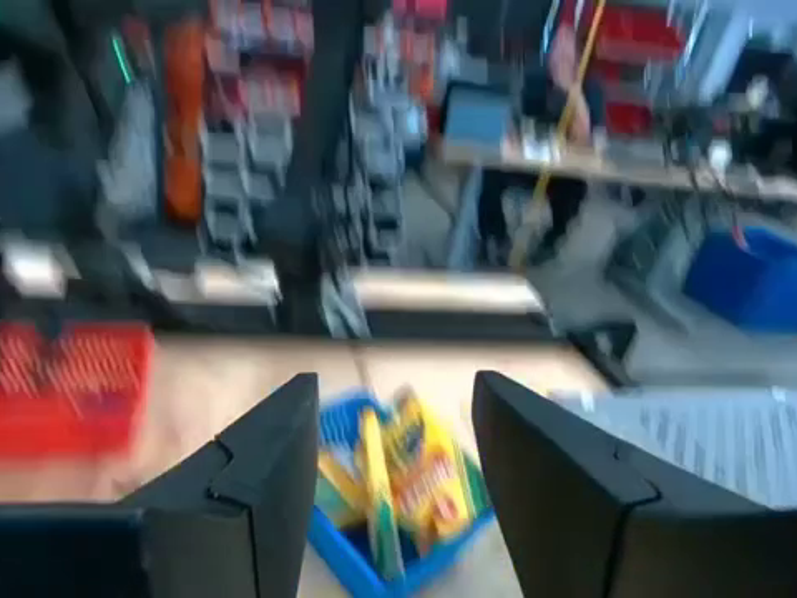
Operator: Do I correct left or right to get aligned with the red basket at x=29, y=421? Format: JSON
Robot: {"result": "left"}
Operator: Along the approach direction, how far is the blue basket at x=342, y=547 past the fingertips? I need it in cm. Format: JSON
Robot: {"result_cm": 17.3}
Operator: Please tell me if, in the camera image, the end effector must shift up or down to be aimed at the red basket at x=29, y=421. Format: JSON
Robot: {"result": "down"}
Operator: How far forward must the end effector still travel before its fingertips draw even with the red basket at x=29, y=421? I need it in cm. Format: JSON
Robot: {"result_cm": 24.7}
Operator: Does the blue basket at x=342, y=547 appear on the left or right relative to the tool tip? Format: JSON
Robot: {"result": "left"}
